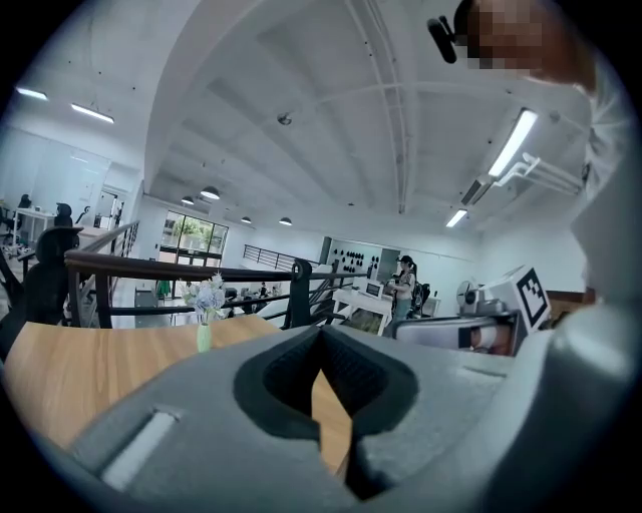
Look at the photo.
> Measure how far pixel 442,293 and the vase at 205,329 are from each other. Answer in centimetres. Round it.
585 cm
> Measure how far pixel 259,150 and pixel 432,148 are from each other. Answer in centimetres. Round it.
391 cm
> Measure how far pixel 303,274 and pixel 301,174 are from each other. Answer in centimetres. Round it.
409 cm
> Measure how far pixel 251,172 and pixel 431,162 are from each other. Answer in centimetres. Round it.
493 cm
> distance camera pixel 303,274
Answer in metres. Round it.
1.16 m
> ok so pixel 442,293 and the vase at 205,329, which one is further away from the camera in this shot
Pixel 442,293
